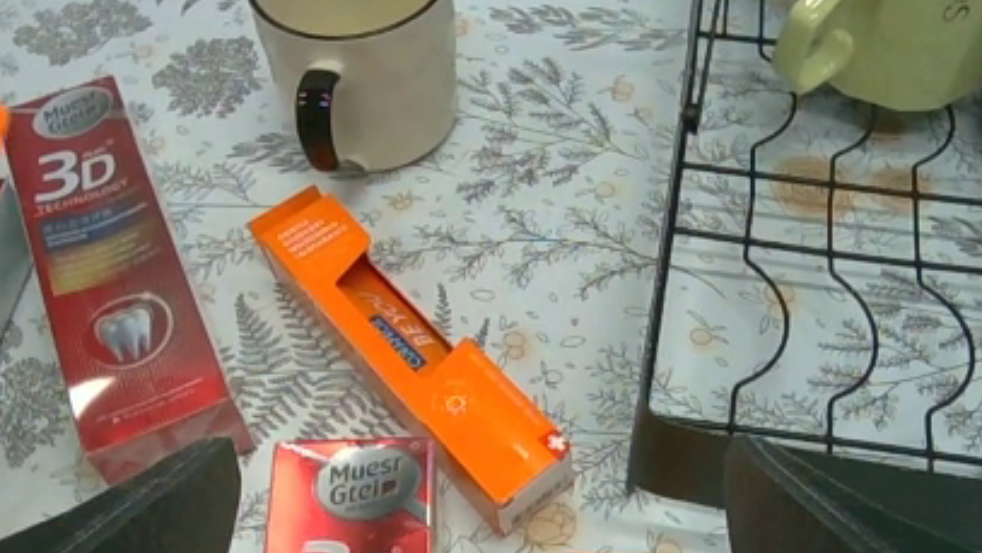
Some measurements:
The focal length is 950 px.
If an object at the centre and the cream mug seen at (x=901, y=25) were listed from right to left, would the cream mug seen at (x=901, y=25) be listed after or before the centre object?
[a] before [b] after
a
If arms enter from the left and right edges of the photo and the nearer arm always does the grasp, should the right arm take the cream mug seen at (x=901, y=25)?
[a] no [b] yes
b
